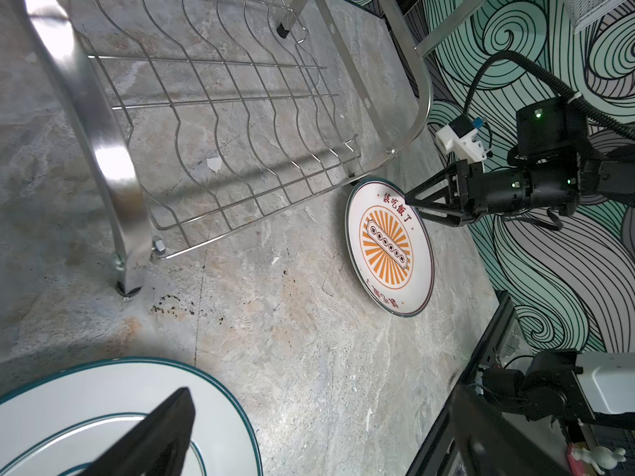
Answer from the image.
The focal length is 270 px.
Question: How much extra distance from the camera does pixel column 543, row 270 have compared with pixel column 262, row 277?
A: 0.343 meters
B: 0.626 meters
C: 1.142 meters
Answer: A: 0.343 meters

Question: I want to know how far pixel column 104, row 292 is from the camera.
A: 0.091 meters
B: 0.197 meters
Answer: B: 0.197 meters

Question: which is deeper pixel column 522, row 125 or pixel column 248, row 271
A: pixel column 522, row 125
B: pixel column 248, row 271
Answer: A: pixel column 522, row 125

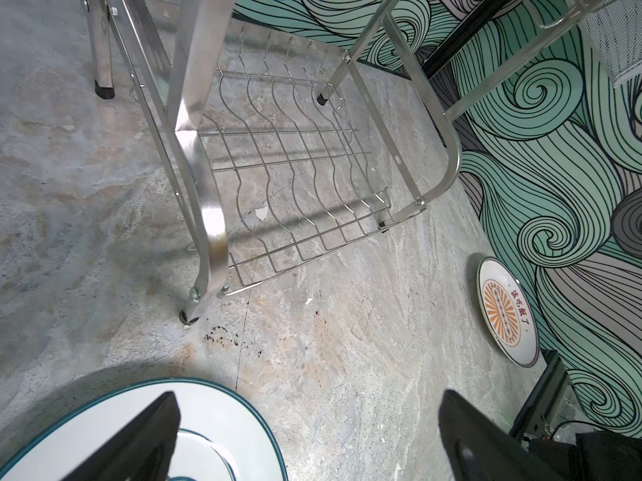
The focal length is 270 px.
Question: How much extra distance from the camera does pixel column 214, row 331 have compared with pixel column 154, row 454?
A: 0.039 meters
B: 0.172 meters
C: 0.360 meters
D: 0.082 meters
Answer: B: 0.172 meters

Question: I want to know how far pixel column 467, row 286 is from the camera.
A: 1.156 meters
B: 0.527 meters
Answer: B: 0.527 meters

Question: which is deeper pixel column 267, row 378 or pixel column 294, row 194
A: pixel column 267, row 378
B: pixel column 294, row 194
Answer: B: pixel column 294, row 194

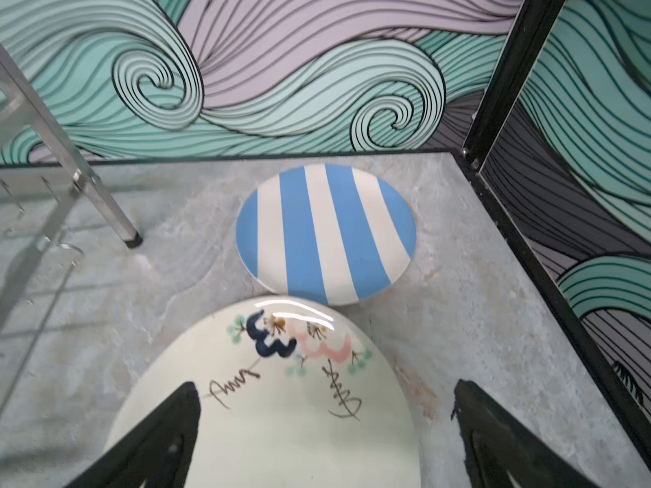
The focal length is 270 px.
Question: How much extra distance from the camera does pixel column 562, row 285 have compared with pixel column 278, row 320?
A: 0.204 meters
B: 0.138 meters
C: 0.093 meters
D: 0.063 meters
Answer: C: 0.093 meters

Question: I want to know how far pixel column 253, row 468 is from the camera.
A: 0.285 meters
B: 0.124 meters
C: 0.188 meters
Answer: C: 0.188 meters

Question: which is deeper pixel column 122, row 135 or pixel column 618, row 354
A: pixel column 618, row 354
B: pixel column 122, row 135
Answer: B: pixel column 122, row 135

